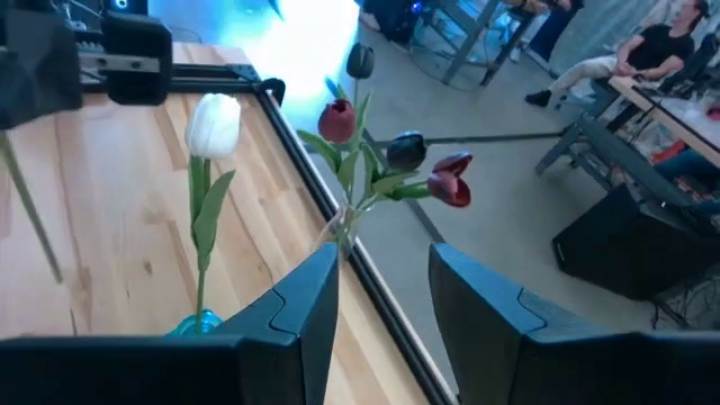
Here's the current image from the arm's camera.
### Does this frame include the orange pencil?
No.

